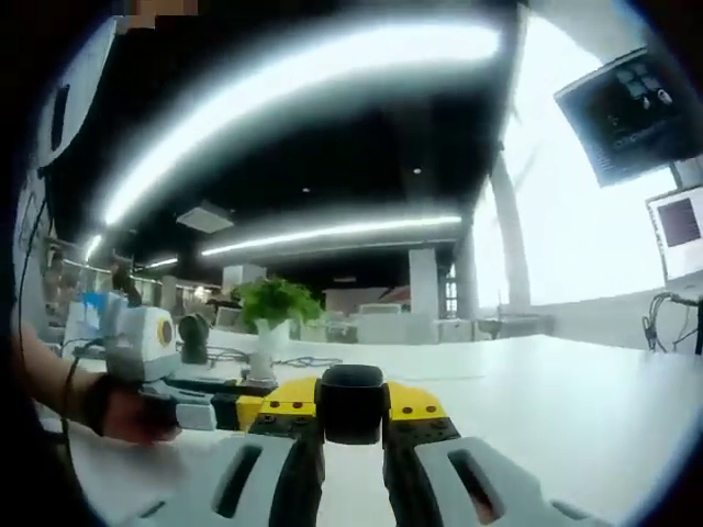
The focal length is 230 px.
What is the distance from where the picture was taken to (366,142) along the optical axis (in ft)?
7.312

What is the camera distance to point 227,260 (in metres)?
4.434

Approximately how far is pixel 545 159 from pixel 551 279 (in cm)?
82.1

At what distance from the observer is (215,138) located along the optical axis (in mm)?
1842

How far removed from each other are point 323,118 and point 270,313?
192.9 centimetres

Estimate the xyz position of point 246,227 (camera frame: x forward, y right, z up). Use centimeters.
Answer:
(384.1, -211.8, 79.4)

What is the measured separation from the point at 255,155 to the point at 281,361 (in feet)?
8.108

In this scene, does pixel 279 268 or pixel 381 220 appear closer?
pixel 381 220

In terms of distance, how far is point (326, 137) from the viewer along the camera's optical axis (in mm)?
2141

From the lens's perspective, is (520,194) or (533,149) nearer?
(533,149)

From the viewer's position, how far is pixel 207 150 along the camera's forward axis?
1967 millimetres

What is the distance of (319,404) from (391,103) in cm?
231.2

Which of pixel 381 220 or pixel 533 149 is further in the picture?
pixel 381 220

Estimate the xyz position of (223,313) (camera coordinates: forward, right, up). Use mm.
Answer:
(2839, -1964, -601)

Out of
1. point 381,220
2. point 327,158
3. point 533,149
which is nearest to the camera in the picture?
point 533,149

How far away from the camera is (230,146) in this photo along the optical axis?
2.009 metres

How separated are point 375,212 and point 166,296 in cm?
487.0

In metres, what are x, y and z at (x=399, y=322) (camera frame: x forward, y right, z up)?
(1.746, 0.284, -0.394)

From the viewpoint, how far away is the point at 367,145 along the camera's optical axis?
89.85 inches

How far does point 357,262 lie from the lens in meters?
5.004

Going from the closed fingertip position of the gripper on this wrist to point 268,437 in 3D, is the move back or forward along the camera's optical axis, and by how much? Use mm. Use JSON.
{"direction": "back", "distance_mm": 71}

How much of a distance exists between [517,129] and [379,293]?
160.35 inches

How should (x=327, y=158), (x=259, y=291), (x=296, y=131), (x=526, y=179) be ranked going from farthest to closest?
(x=327, y=158)
(x=296, y=131)
(x=526, y=179)
(x=259, y=291)

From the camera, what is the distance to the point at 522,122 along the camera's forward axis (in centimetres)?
120.1

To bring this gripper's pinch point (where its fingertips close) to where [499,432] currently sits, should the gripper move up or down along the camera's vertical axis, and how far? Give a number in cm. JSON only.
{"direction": "down", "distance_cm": 13.6}

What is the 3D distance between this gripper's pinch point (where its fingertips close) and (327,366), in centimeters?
56.2

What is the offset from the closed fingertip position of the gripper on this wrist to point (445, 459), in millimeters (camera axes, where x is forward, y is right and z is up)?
(-78, 14, -1)
